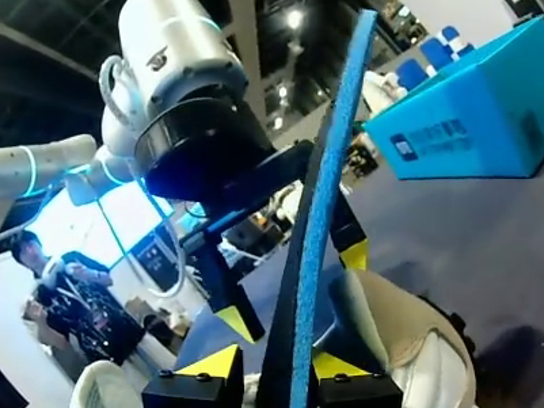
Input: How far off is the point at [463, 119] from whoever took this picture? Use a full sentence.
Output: Relative to the camera, the point at [463, 119] sits at a depth of 0.3 m.
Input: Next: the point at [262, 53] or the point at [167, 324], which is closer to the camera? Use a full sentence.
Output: Weighing the point at [262, 53] against the point at [167, 324] for camera distance, the nearer is the point at [167, 324].
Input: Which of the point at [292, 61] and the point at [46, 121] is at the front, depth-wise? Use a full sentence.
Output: For the point at [292, 61] versus the point at [46, 121], closer to the camera is the point at [46, 121].
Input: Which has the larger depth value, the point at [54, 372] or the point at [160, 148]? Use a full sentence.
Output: Between the point at [54, 372] and the point at [160, 148], the one lying at greater depth is the point at [54, 372].
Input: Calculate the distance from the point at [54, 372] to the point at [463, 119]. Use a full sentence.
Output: A straight line from the point at [54, 372] to the point at [463, 119] would be 3.4 m long.
